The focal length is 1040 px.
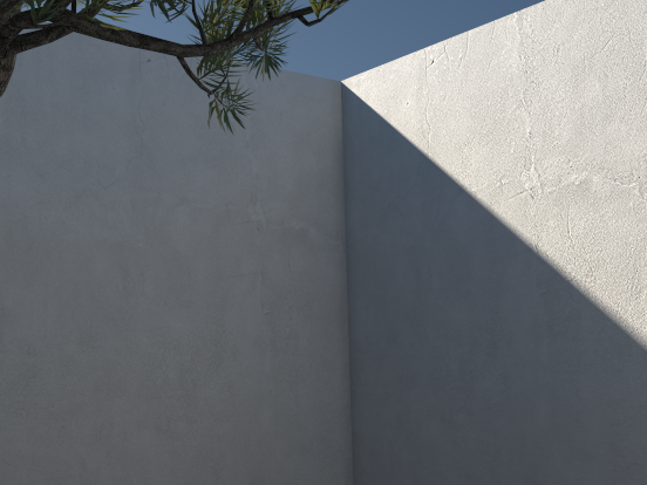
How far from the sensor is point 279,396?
5238mm

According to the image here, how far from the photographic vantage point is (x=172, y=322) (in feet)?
16.1

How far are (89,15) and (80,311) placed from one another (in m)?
4.03

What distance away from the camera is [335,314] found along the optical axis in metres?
5.53

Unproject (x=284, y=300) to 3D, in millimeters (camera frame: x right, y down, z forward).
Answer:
(-202, 298, 5332)

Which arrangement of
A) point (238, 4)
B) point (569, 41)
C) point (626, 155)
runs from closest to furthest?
point (238, 4) < point (626, 155) < point (569, 41)

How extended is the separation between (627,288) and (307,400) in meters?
1.85

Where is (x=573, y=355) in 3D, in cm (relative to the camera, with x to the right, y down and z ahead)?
(106, 48, 439)

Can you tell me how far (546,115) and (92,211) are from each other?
2056mm

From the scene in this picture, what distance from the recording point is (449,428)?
4926mm

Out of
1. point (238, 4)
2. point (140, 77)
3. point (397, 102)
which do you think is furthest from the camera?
point (397, 102)

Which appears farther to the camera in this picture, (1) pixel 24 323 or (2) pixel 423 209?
(2) pixel 423 209

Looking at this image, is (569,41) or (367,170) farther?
(367,170)

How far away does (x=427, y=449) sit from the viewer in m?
5.03

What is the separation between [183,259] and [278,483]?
1.23m

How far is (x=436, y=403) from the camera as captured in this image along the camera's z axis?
501 centimetres

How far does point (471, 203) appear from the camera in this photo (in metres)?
4.92

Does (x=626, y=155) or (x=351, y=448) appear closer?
(x=626, y=155)

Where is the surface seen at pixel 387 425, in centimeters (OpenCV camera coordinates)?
(33, 94, 527)

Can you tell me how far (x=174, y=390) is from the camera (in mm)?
4868

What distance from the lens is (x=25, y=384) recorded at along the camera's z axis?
442 cm

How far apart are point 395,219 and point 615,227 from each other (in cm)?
134

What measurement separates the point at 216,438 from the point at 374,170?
162 cm
